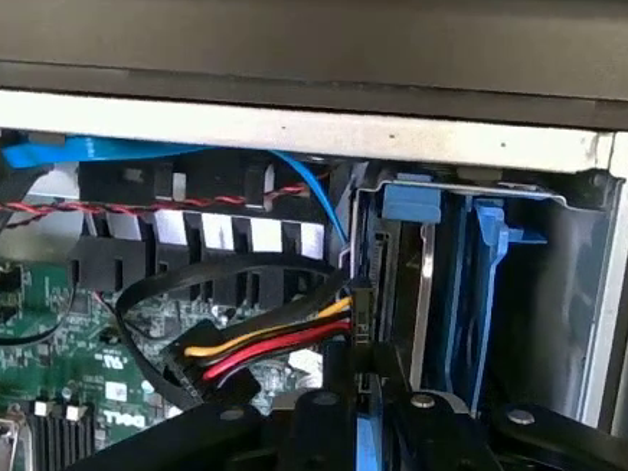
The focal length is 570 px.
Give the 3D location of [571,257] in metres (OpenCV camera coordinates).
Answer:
(0.084, 0.007, 0.184)

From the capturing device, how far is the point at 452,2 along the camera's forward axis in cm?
13.5

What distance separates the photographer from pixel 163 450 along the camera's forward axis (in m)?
0.092

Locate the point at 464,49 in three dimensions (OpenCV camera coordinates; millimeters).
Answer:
(37, -46, 136)

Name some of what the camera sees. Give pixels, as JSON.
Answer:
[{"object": "disk", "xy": [373, 463]}]

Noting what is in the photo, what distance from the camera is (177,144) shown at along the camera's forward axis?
0.172m

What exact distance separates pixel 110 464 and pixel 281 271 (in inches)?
6.08

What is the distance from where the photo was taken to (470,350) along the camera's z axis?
0.675 feet

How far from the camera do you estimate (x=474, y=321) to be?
0.662ft

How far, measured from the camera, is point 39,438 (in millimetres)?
367

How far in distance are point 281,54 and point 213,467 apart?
0.097 m

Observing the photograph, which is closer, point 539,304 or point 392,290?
point 392,290

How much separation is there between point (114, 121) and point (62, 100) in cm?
1.6

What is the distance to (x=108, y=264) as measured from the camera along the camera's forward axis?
25.0 cm

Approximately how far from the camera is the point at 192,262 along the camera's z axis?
24.4 centimetres

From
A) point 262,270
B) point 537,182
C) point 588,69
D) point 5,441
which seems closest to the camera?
point 588,69

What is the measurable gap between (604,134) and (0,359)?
0.366 metres

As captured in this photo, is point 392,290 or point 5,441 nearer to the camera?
point 392,290
